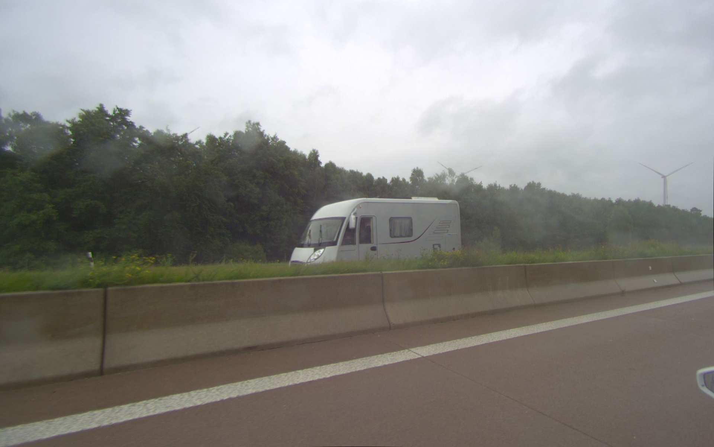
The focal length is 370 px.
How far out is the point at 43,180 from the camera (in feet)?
129

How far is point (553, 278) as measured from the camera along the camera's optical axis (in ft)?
25.8

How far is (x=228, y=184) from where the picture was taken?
48573 mm

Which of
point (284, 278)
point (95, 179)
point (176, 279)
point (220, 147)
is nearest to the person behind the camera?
point (176, 279)

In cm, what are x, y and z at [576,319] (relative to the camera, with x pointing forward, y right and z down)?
(604, 358, 148)

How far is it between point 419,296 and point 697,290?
818cm

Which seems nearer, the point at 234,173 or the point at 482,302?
the point at 482,302

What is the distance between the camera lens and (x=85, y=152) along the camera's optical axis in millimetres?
36590

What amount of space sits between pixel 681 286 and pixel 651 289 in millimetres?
1057

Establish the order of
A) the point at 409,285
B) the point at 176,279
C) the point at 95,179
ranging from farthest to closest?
the point at 95,179 > the point at 409,285 > the point at 176,279

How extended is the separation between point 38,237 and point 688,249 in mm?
46788

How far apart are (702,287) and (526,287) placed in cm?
634

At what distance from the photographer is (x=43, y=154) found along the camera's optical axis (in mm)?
38559

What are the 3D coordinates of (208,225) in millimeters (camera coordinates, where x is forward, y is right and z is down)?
(40819, -16852, -16)

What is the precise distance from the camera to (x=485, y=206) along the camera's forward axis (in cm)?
1360

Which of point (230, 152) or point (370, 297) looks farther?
point (230, 152)

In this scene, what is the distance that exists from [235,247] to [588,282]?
135ft

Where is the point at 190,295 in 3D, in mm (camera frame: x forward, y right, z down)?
(4232, -1956, 768)

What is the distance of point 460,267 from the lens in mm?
6512

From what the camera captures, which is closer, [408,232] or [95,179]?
[408,232]

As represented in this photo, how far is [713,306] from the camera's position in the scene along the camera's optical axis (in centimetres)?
719

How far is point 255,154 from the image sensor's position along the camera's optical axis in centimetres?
5037

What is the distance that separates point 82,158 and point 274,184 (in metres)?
21.6
